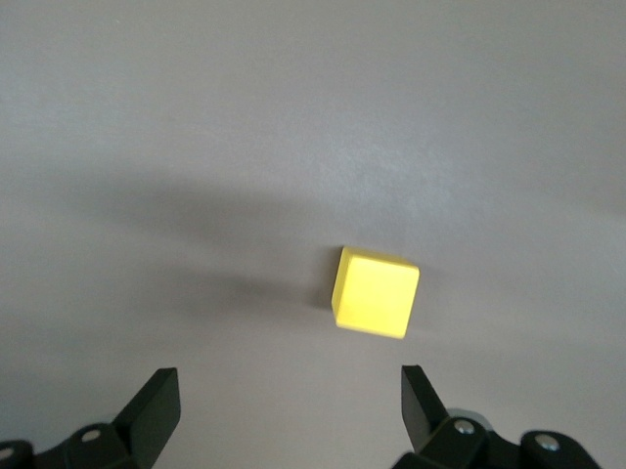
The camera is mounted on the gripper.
Should the end effector go left or right so it's aligned with the yellow block? Tell me briefly.
In the photo, the yellow block is found to the right of the gripper.
Looking at this wrist-camera photo, should the end effector go up or down to be pointed right at the yellow block? Tell me briefly.
In image space, the end effector points at the yellow block after moving up.
After a 41 mm push forward along its pointing axis, is the end effector still shy of the yellow block?
yes
